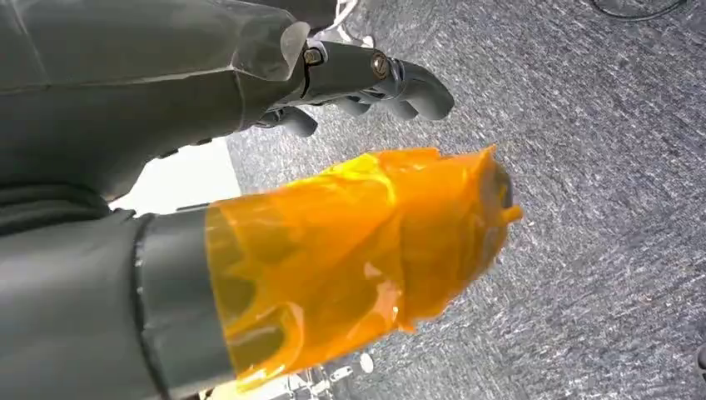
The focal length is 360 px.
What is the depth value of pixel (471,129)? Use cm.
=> 60.7
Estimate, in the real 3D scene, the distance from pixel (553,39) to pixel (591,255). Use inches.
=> 12.1
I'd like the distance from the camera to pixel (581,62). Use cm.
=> 48.7
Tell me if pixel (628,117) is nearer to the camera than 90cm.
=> Yes
